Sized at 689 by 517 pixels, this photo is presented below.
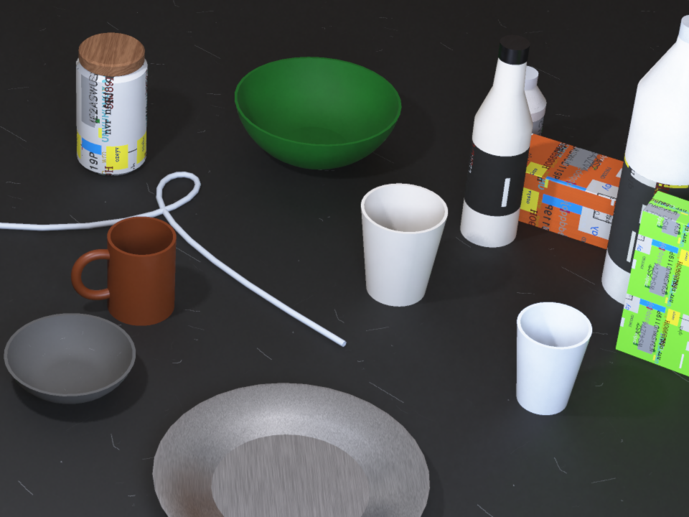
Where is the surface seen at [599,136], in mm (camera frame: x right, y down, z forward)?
(294, -140, 2259)

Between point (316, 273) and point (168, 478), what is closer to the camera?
point (168, 478)

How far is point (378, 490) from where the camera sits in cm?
174.6

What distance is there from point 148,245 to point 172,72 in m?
0.419

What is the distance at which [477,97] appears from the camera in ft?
7.577

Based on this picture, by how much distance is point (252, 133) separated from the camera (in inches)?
83.49

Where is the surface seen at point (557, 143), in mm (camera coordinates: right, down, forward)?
(230, -125, 2122)

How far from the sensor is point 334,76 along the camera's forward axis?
2.236 meters

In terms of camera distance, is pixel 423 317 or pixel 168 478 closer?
pixel 168 478

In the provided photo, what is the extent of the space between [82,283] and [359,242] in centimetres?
31.2

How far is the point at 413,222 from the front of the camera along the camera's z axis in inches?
78.33

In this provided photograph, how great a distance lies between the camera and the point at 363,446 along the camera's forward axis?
178.9 centimetres

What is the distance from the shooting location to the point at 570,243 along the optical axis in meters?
2.084

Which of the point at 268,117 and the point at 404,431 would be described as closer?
the point at 404,431

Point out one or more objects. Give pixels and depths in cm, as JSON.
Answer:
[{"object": "cup", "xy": [400, 241], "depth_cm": 191.3}]

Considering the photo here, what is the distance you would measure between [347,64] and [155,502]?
0.687 m

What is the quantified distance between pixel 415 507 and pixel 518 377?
200 millimetres

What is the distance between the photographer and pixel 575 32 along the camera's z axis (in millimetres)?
2450
